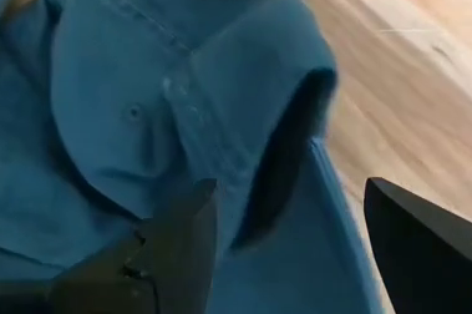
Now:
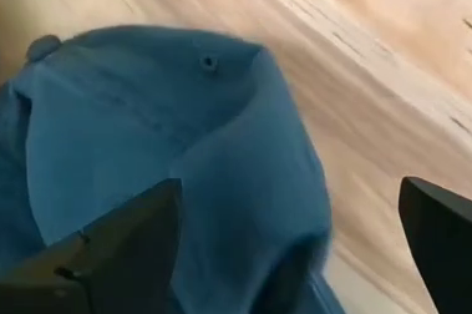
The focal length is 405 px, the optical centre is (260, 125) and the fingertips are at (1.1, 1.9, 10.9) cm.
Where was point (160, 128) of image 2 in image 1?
[173, 44]
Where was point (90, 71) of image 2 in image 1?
out of view
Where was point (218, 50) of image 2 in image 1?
out of view
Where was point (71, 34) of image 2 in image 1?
out of view
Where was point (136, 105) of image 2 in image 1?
[155, 21]
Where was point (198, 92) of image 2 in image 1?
[215, 8]
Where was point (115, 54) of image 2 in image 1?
out of view
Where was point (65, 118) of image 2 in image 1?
[92, 26]
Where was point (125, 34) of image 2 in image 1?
out of view
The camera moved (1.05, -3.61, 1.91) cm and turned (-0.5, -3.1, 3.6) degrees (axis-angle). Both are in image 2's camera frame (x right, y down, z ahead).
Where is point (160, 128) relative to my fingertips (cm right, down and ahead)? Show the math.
Match in image 1: (173, 44)
Lens distortion: small
With the camera's turn undone = (173, 44) rotated by (0.5, 3.1, -3.6) degrees = (191, 46)
Shift in y = 46 - 128 = -82 px
Pixels from centre = 46 - 125 = -79 px
Depth = (focal length * move down - pixels from centre * move ahead) / shift = (405 * (-3.61) - (-79) * 1.91) / (-82) = (-1462.05 - (-150.89)) / (-82) = -1311.16 / (-82) = 16.0 cm
Right of the camera = (x - centre x) * depth / focal length = (160 - 260) * 16.0 / 405 = -4.0 cm
Down from the camera = (y - centre y) * depth / focal length = (128 - 125) * 16.0 / 405 = 0.1 cm
Offset = (right, down, depth) - fingertips = (-4.0, 0.1, 16.0) - (1.1, 1.9, 10.9) = (-5.1, -1.8, 5.1) cm
Is that point where the fingertips would close? no
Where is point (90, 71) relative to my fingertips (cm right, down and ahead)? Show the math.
Match in image 1: out of view, so can't triangulate
Depth ≈ 15.3 cm
Right of the camera = (x - centre x) * depth / focal length = (90 - 260) * 15.3 / 405 = -6.4 cm
Down from the camera = (y - centre y) * depth / focal length = (71 - 125) * 15.3 / 405 = -2.0 cm
Offset = (right, down, depth) - fingertips = (-6.4, -2.0, 15.3) - (1.1, 1.9, 10.9) = (-7.5, -3.9, 4.4) cm
Is that point where the fingertips would close? no
